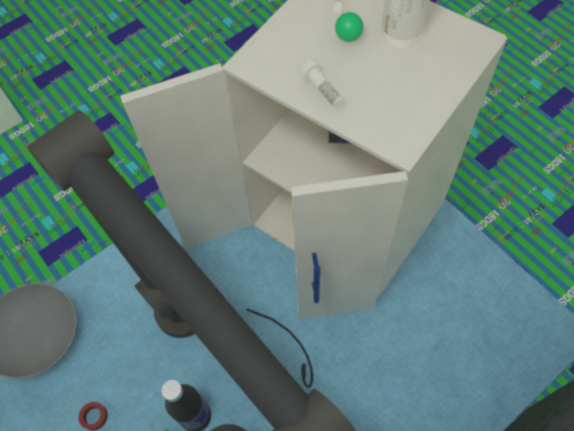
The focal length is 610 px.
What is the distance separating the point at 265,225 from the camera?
1.337 m

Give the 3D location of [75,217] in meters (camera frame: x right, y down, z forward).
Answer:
(-0.728, 0.007, 2.103)

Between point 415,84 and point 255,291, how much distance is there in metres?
0.583

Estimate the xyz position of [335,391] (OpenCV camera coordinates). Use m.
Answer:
(0.093, 0.337, 1.172)

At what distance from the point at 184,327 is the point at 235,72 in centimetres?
54.4

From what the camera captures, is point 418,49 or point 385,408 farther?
point 385,408

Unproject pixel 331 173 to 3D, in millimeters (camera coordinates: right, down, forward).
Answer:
(80, -76, 1102)

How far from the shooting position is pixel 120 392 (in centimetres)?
118.5

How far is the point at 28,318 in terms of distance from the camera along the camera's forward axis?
1.259 meters

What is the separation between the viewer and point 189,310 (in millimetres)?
806

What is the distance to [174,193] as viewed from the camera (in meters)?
1.123

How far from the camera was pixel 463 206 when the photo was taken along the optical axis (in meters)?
2.070

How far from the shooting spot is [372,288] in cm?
114.2

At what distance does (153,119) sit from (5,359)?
2.039 feet

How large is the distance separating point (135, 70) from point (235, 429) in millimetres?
1817

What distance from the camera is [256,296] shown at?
1268 millimetres

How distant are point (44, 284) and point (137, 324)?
0.206 metres

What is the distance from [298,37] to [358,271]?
1.321ft

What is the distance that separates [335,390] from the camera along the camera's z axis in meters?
1.172
